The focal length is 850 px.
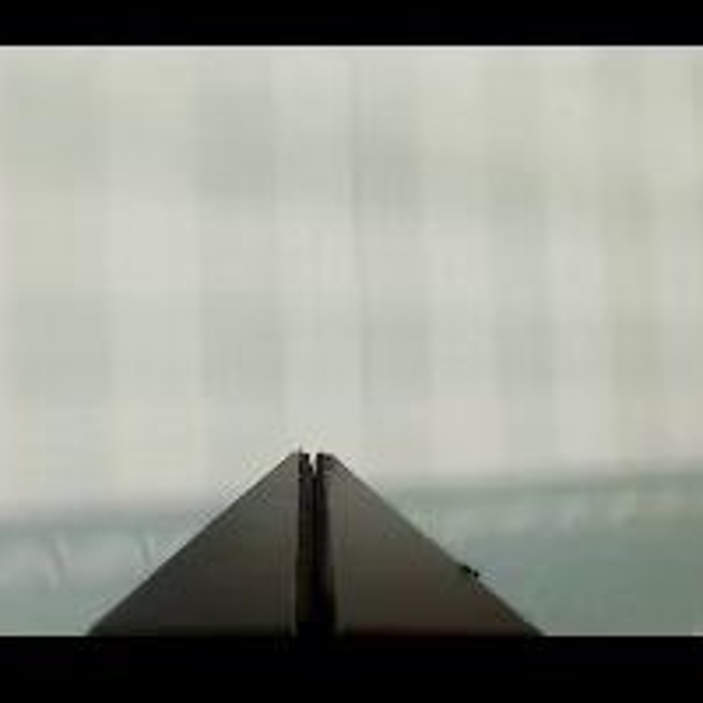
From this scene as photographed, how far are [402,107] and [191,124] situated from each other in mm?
112

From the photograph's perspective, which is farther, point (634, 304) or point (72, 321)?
point (634, 304)

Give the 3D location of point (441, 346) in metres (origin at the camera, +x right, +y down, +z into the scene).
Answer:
(0.045, -0.003, 0.429)

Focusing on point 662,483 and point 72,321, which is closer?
point 72,321

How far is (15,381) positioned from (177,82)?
5.83 inches

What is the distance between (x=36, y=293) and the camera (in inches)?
13.46

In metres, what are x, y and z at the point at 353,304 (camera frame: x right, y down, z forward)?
(0.001, -0.023, 0.408)

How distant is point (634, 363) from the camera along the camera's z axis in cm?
48.7

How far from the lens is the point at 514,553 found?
0.436 meters

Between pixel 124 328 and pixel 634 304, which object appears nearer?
pixel 124 328

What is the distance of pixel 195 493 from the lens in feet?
1.198

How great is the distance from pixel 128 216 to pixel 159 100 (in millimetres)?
54

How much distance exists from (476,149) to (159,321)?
19.4cm

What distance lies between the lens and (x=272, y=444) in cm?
38.4

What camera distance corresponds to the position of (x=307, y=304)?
397 mm

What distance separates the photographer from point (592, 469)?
46.5 centimetres

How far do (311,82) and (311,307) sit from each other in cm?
10.8

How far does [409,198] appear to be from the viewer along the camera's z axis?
42.7cm

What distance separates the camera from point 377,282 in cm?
41.5

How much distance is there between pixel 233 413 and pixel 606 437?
217 mm

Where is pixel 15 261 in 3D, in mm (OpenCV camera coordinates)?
(-136, -36, 339)
